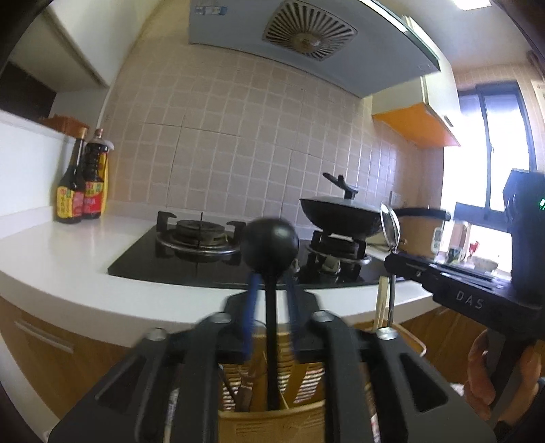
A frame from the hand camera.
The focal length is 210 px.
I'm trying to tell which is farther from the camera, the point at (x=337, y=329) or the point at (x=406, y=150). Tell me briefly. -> The point at (x=406, y=150) is farther.
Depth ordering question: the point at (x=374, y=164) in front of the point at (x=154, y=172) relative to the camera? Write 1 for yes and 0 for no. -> 0
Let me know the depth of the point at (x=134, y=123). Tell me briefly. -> Somewhere near 23.4 in.
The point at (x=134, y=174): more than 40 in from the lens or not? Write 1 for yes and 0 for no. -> 0
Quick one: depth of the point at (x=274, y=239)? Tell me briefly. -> Its depth is about 4.8 in.
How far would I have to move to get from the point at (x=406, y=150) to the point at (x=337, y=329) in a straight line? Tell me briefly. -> Best guess: 54.2 in.
